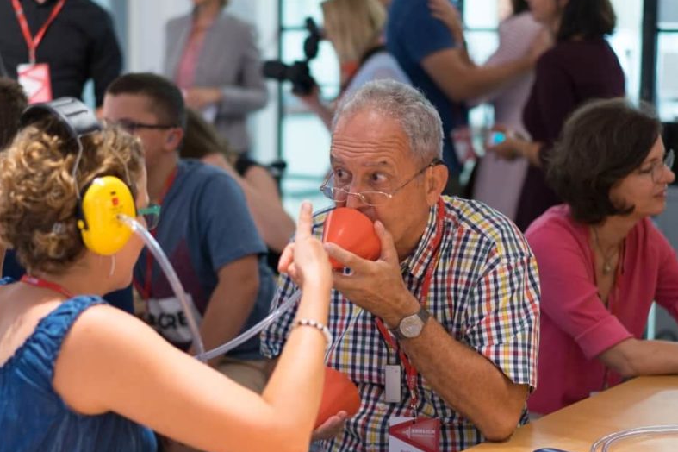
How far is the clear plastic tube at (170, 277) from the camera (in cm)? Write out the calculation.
Edge pixels: (126, 215), (208, 359)
Physical size ≈ 25.1 cm
Size in pixels = √((208 - 126)² + (359 - 215)²) = 166 px
Focal length ≈ 1170 px
Distance from the camera = focal length × physical size / size in pixels = 1170 × 25.1 / 166 = 176.9 cm
